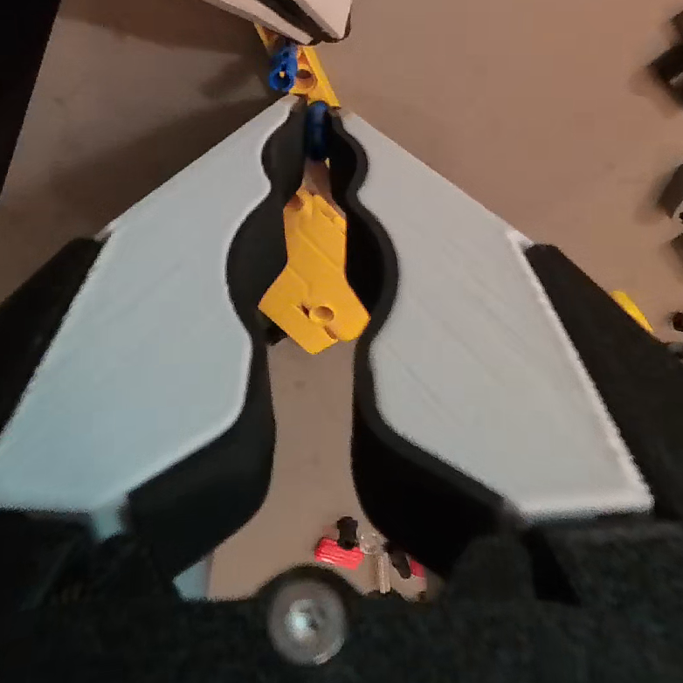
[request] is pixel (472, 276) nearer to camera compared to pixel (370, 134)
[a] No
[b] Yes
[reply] b
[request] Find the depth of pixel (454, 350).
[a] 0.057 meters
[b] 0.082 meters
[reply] b
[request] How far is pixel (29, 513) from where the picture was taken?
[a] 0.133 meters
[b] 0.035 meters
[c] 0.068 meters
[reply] c
